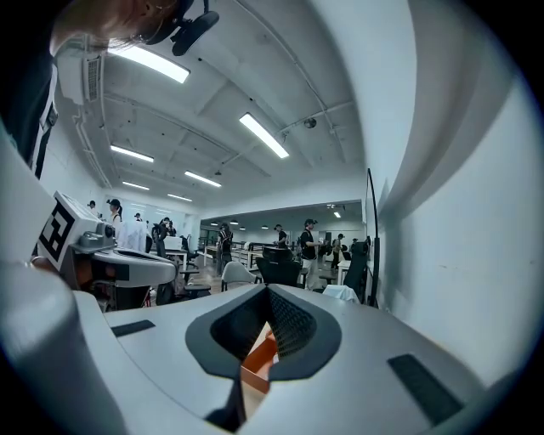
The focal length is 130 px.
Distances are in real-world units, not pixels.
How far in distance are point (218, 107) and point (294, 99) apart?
4.624 feet

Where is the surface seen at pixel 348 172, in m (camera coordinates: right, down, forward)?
(1.928, -1.141, 2.819)

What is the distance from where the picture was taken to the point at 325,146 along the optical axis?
8.525 feet

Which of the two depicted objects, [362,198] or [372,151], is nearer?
[372,151]

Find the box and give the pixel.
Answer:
[259, 361]

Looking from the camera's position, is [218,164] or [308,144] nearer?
[308,144]

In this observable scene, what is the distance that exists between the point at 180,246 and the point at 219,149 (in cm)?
276.5

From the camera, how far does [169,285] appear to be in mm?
878

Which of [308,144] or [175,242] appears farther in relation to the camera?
[308,144]

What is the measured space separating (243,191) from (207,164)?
1670 mm

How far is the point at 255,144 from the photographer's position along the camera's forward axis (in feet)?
8.964

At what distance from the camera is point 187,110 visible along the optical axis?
1.830m

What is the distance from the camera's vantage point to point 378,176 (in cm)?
111.7

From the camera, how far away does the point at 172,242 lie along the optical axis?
213.5 cm

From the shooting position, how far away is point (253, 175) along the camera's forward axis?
454.3 cm

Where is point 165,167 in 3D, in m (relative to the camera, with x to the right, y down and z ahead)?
(-4.283, -2.060, 4.126)

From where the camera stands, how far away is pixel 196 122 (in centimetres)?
216.3

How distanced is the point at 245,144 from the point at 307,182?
1937 millimetres
